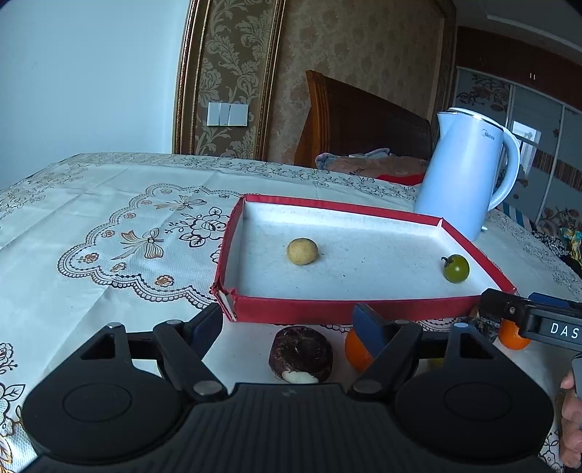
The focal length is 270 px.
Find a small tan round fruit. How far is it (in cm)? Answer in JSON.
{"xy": [302, 250], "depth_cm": 27.2}
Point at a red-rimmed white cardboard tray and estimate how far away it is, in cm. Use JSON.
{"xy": [378, 257], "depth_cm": 31.9}
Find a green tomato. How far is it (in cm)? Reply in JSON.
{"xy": [455, 270], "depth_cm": 27.8}
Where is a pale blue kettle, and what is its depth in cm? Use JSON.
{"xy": [461, 173], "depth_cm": 39.9}
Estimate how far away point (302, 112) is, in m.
1.24
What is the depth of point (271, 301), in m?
0.18
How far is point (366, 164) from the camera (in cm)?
119.2
